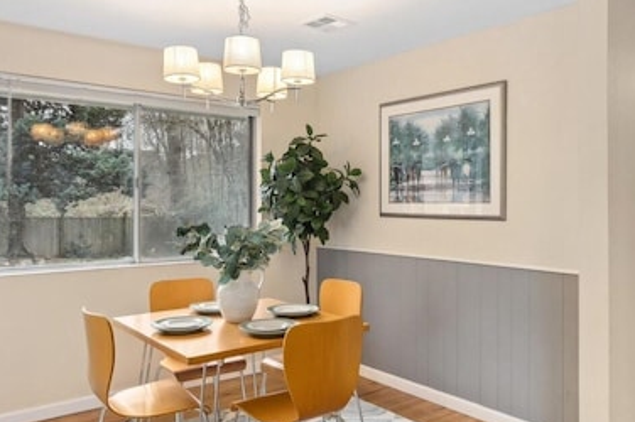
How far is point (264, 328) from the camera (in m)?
2.543
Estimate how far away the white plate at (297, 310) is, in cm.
291.1
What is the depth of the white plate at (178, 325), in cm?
260.6
